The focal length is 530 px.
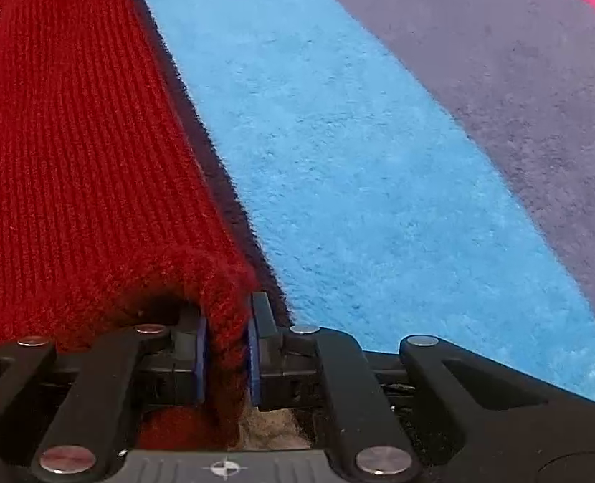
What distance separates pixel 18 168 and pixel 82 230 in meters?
0.060

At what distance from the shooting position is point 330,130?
226 mm

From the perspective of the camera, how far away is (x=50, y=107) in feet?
0.757

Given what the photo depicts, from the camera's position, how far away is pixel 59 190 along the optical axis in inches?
7.92

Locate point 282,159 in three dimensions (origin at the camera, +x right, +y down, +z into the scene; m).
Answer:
(-0.006, -0.034, 0.223)

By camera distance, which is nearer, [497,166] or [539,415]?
[539,415]

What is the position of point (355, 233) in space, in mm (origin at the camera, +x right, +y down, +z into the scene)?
(22, -3, 199)

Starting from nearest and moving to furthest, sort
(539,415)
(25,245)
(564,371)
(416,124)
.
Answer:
(539,415) → (564,371) → (25,245) → (416,124)

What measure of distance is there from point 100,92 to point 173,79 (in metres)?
0.048

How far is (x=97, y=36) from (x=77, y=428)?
0.246 m

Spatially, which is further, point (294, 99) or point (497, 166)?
point (294, 99)

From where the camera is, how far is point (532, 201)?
191 millimetres

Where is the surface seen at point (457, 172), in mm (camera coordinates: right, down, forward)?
(63, -26, 205)

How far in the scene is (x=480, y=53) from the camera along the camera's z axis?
0.235 meters

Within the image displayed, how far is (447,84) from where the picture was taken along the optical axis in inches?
9.00

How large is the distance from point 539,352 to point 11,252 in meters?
0.197

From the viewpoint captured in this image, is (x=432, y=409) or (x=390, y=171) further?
(x=390, y=171)

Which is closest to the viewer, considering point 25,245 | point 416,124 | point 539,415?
point 539,415

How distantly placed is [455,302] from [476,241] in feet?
0.082

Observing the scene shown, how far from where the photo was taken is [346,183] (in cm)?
21.1

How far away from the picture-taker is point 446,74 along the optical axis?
0.232 m

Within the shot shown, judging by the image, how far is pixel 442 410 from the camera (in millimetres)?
75

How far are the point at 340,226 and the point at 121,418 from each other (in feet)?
0.466
